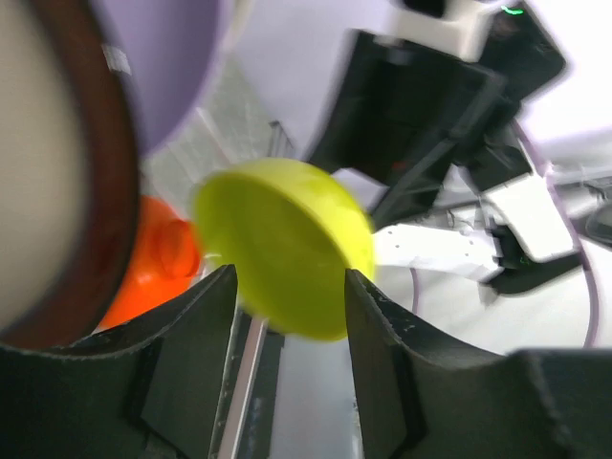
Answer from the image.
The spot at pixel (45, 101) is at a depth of 8.2 centimeters.
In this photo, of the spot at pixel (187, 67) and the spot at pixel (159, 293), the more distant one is the spot at pixel (159, 293).
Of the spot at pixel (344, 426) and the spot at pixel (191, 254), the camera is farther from the spot at pixel (344, 426).
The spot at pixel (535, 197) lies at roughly 42.2 centimeters from the camera.
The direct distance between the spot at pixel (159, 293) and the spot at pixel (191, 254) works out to 4.1 centimeters.
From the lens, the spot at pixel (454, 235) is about 52.0 centimeters away.
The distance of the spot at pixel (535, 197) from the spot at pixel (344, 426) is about 58.1 centimeters.
